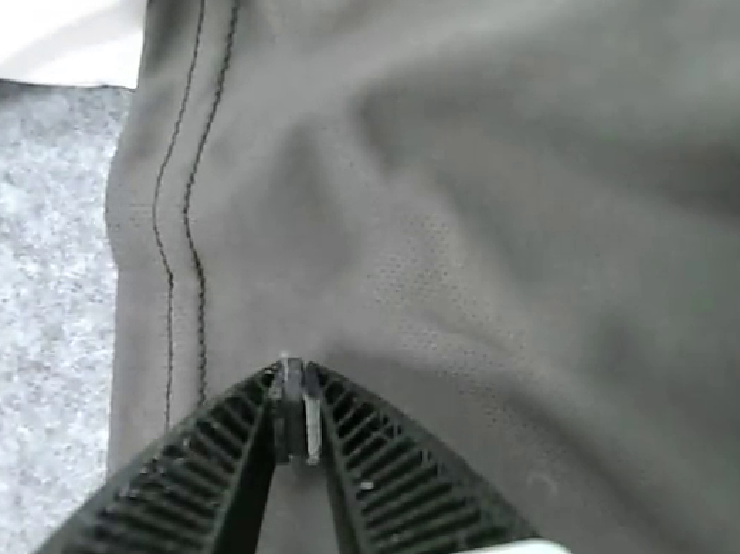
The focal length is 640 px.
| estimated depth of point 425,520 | 8 cm |
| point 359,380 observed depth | 12 cm |
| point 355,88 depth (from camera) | 12 cm |
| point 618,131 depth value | 12 cm |
